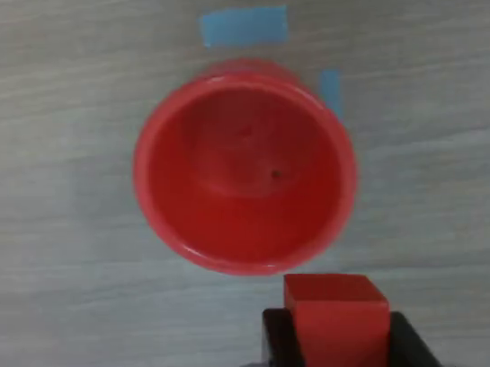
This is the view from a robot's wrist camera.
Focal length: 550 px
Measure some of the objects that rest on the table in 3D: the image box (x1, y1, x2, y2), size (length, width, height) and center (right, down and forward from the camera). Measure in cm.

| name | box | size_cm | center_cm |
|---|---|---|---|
| red cup | [134, 59, 357, 275] | [9.1, 9.1, 7.4] | [0.1, -1.7, 26.7] |

